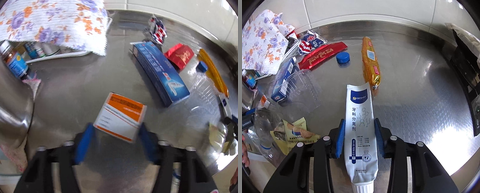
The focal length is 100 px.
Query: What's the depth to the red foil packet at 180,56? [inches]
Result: 7 in
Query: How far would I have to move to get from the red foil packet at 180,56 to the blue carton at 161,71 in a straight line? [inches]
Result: 4 in
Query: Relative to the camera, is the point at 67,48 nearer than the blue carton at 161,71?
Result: no
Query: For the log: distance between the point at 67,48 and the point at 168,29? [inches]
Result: 16 in
